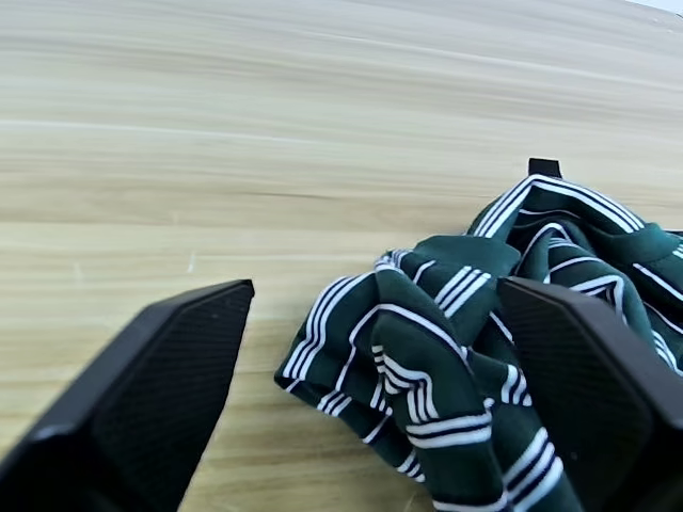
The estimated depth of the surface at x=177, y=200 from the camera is 18 centimeters.
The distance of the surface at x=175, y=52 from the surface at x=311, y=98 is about 12 centimeters.
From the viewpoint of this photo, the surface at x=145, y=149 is 20 centimeters away.
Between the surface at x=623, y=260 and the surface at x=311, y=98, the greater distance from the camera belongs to the surface at x=311, y=98.
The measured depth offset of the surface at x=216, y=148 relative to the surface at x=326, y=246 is 3 centimeters.
